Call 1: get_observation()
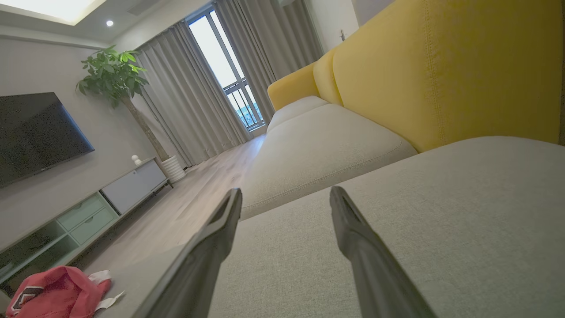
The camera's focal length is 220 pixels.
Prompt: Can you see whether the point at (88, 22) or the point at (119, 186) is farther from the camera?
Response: The point at (88, 22).

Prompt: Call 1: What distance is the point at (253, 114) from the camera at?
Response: 12.5 ft.

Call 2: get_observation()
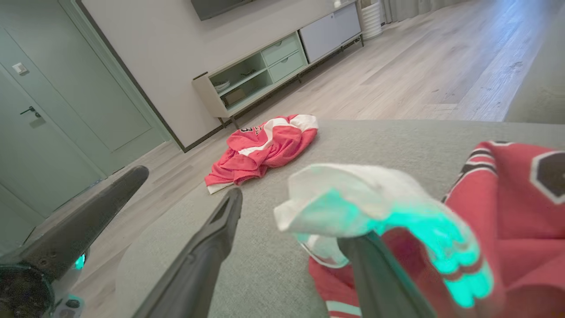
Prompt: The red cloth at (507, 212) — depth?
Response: 0.4 ft.

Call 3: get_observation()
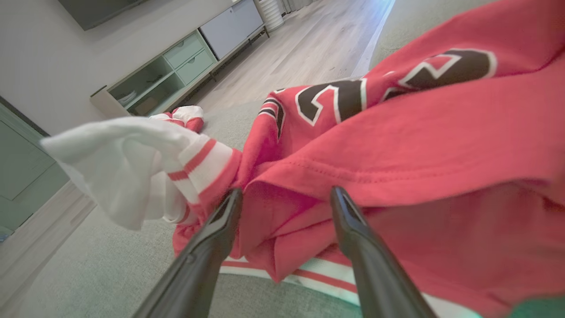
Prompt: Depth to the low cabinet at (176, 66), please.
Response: 6.0 ft.

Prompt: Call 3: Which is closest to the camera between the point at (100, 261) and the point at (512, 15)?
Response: The point at (512, 15).

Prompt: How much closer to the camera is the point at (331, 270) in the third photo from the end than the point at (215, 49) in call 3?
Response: 5.9 ft.

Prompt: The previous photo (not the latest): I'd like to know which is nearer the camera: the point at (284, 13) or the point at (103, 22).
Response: The point at (103, 22).

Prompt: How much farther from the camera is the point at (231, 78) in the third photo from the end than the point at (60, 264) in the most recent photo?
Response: 10.9 ft.

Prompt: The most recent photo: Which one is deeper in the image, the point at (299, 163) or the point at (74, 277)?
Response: The point at (74, 277).

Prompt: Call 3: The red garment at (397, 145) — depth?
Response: 0.3 ft.

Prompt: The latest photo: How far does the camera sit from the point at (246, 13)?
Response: 7.6 ft.

